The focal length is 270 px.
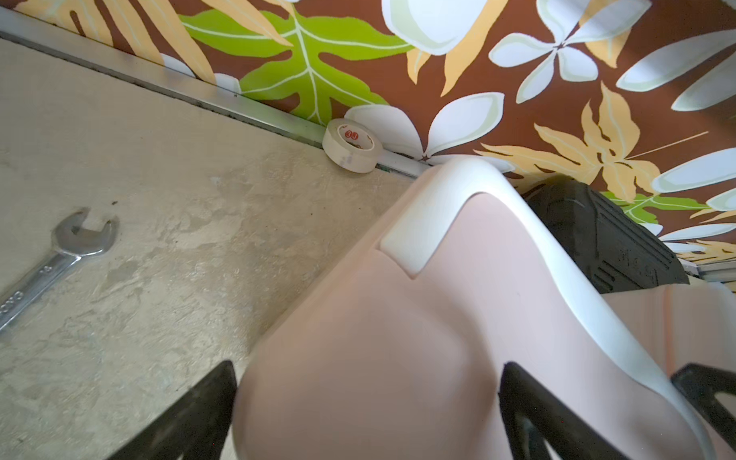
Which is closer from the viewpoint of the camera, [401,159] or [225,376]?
[225,376]

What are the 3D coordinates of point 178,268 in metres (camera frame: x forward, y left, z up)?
(0.204, 0.142, -0.027)

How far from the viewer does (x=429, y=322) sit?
9.2 cm

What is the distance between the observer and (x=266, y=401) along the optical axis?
0.07 meters

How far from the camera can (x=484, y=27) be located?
20.3 centimetres

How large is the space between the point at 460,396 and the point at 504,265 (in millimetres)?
53

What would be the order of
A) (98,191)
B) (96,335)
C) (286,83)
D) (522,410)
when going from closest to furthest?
1. (522,410)
2. (96,335)
3. (98,191)
4. (286,83)

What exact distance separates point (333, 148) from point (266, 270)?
12.7cm

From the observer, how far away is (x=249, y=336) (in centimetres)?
21.1

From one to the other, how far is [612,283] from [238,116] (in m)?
0.43

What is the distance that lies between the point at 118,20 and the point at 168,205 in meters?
0.16

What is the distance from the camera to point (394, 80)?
10.01 inches

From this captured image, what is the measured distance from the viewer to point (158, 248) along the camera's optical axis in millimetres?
203

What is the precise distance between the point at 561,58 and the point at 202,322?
0.34m

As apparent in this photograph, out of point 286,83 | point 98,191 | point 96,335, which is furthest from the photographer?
point 286,83

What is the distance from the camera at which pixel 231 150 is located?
244 mm

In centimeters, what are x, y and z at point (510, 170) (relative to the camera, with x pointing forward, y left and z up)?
(35.9, -19.1, 7.5)

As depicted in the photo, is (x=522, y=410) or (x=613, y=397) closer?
(x=522, y=410)

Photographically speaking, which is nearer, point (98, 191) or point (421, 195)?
point (421, 195)

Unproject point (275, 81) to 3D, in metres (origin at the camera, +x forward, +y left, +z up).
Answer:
(0.269, 0.093, 0.139)

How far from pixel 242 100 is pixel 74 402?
25.4 cm

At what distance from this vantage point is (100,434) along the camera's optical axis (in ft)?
0.55

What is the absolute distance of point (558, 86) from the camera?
0.24 meters
